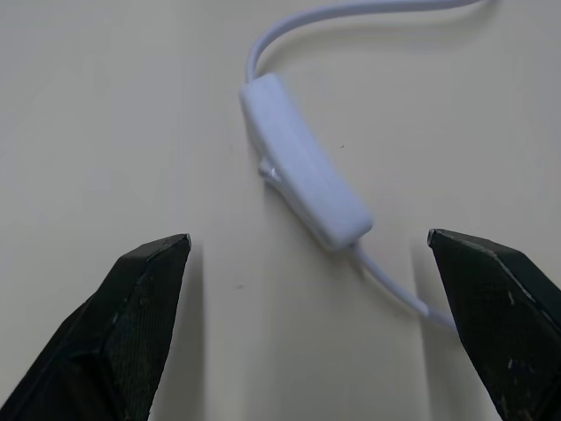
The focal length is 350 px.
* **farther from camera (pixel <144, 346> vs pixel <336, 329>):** pixel <336, 329>
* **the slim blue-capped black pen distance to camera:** can't see any slim blue-capped black pen
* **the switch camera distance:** 10.1 centimeters
